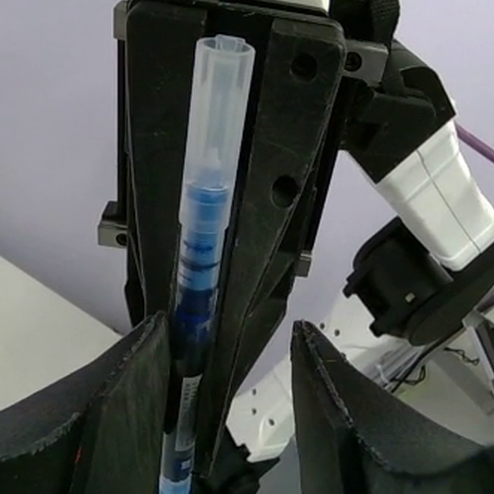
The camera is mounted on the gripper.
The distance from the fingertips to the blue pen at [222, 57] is 67 mm.
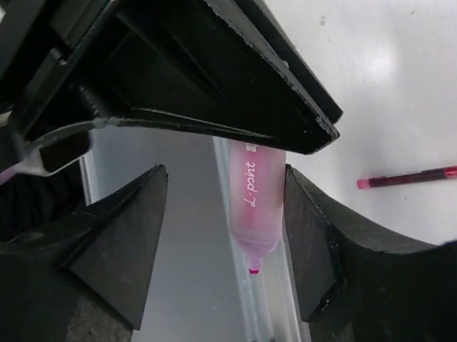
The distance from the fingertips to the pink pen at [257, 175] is 17 mm.
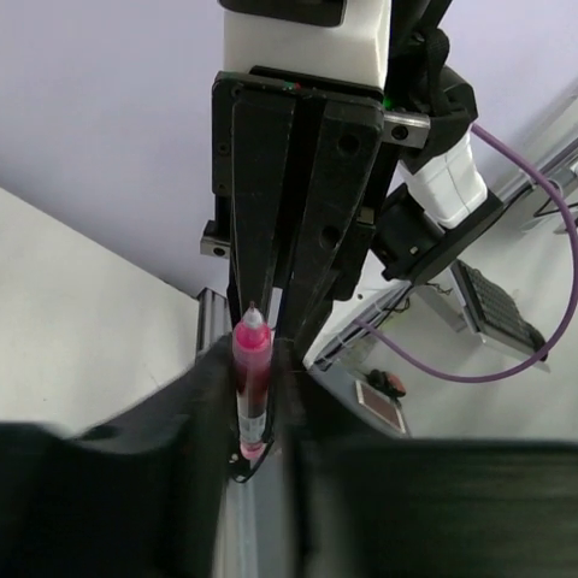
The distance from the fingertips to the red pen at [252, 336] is 36 mm.
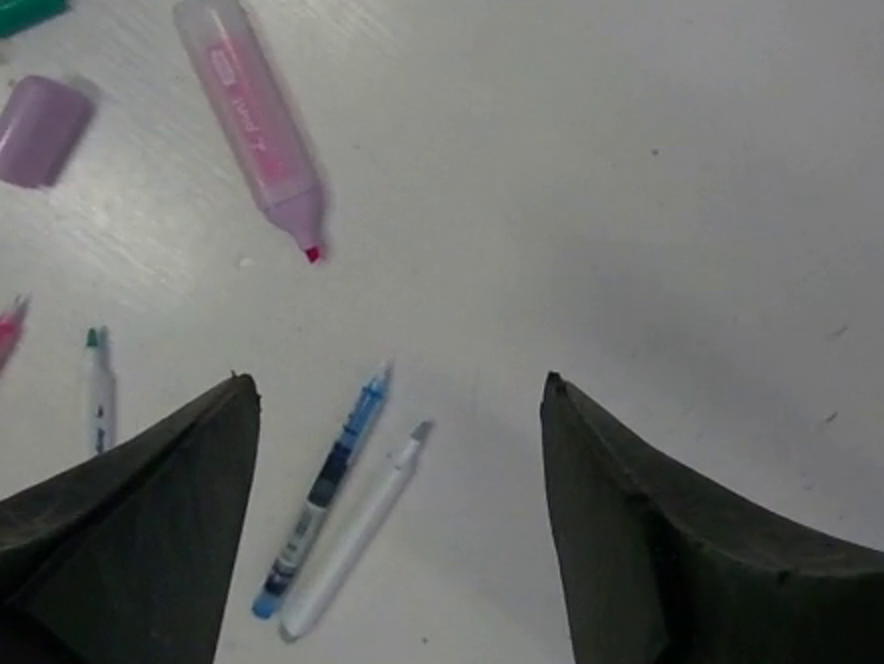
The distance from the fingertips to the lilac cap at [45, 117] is 204 mm.
